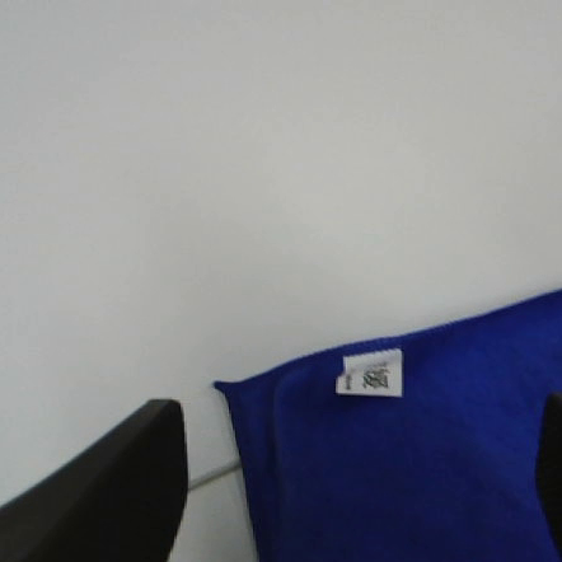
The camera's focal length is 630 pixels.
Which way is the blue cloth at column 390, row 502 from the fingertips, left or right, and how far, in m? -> The side-to-side move that centers the gripper on the blue cloth at column 390, row 502 is 0.014 metres right.
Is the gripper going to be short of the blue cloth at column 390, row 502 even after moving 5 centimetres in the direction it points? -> Yes.
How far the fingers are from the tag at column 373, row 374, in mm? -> The tag at column 373, row 374 sits 164 millimetres from the gripper's fingertips.
